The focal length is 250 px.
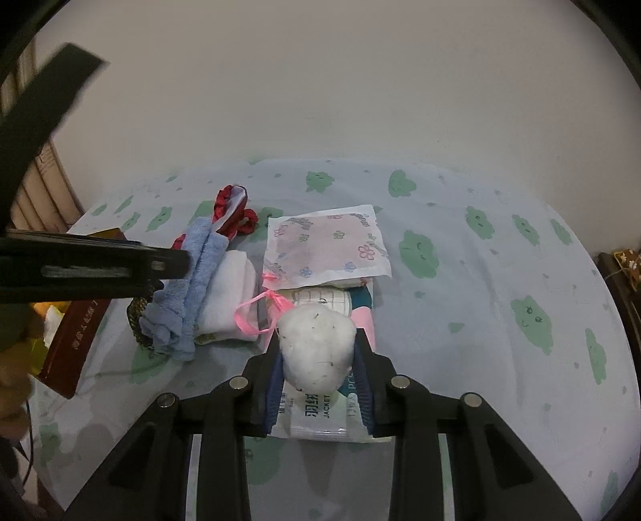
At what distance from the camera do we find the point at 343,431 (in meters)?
0.127

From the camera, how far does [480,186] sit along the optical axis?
1.124ft

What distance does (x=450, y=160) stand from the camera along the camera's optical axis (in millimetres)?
363

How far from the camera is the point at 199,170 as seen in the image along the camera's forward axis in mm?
456

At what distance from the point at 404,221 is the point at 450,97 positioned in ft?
0.805

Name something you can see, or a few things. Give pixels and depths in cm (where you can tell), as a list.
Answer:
- pink ribbon (261, 313)
- white fluffy ball (317, 349): 9.9 cm
- flowered sachet (327, 249): 19.1 cm
- folded white cloth (230, 297): 18.4 cm
- white wipes packet (321, 417): 13.2 cm

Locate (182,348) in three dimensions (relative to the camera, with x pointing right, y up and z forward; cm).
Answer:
(-10.3, -5.7, 15.9)

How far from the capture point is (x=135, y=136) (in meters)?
0.398

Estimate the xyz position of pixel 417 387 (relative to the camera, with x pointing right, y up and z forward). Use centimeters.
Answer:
(3.3, -3.9, 7.3)

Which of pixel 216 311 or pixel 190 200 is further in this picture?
pixel 190 200

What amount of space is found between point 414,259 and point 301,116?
30.8 cm

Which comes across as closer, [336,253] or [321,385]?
[321,385]

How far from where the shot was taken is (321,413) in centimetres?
13.2

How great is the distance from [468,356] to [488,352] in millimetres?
21

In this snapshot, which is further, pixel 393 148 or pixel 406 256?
pixel 393 148

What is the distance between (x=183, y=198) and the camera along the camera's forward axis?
0.387m

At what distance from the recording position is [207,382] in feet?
0.545

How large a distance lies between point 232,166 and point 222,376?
412 mm
